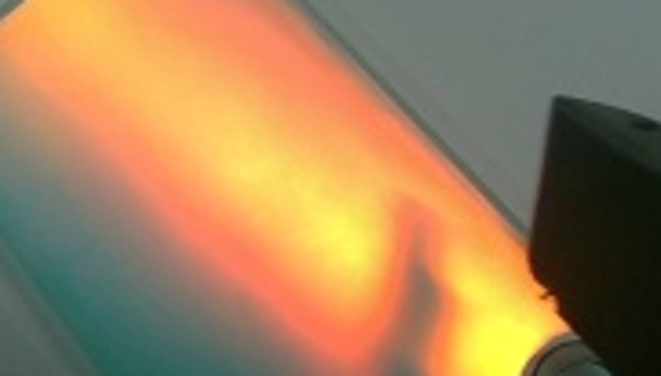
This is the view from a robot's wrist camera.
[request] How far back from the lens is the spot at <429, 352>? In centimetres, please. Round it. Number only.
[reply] 15
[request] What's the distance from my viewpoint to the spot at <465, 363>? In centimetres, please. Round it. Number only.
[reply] 15
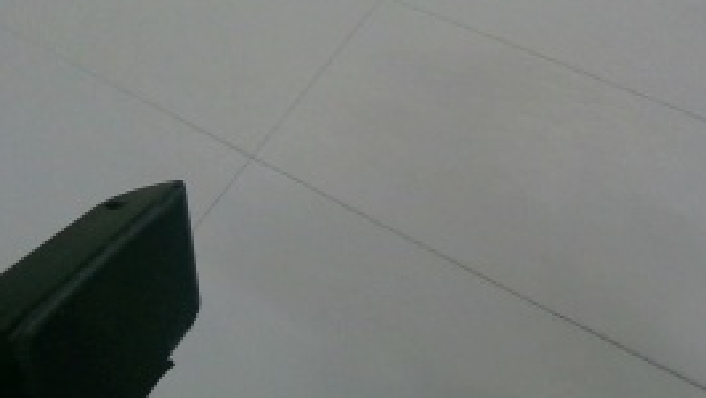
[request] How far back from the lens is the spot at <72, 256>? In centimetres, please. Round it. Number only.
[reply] 7
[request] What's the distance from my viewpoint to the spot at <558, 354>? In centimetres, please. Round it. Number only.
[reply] 17
